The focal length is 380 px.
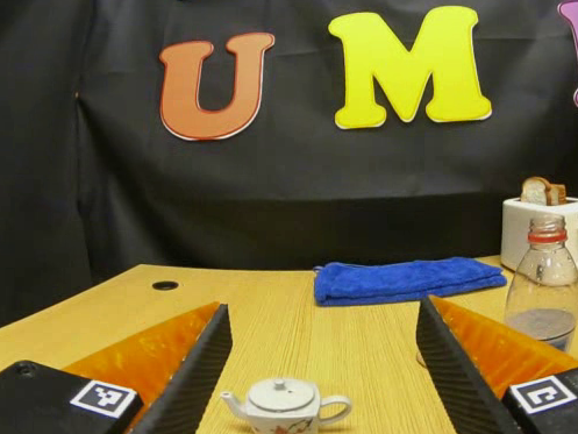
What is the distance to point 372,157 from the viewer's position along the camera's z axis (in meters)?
0.76

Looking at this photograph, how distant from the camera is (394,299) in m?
0.60

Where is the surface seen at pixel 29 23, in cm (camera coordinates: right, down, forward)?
(-73.8, -53.8, 69.7)

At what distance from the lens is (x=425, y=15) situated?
690 mm

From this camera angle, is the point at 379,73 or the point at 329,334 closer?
the point at 329,334

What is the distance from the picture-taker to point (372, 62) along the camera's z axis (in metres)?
0.74

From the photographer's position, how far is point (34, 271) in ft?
2.60

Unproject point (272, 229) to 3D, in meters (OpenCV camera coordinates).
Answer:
(-0.037, 0.034, 0.838)

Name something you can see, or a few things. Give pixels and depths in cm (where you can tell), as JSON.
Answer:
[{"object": "small white teapot", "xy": [284, 411], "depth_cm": 25.1}, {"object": "folded blue towel", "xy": [408, 278], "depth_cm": 64.0}, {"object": "clear plastic bottle", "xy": [544, 286]}, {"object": "white toaster", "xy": [520, 234], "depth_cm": 59.2}]

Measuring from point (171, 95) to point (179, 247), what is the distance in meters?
0.43

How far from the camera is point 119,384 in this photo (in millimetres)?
89

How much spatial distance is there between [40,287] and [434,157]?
40.56 inches

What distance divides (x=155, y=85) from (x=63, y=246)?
55.1 centimetres

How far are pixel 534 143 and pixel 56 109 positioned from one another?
1.20 metres

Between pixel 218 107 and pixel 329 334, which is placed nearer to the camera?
pixel 329 334

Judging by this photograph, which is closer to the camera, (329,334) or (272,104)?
(329,334)

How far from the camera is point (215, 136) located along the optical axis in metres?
0.85

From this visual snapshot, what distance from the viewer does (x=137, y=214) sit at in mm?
934
